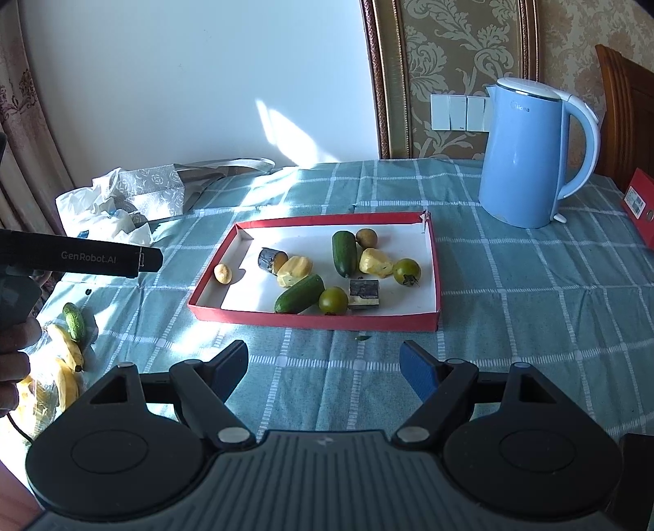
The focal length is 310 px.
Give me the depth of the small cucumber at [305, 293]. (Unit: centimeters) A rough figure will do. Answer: Approx. 35 centimeters
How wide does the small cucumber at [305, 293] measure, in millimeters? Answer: Approx. 31 millimeters
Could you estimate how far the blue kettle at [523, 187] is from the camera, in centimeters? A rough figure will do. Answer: Approx. 39 centimeters
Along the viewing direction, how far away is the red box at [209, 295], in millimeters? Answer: Approx. 418 millimeters
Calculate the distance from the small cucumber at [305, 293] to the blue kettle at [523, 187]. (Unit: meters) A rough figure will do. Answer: Approx. 0.37 meters
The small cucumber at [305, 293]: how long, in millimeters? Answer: Approx. 67 millimeters
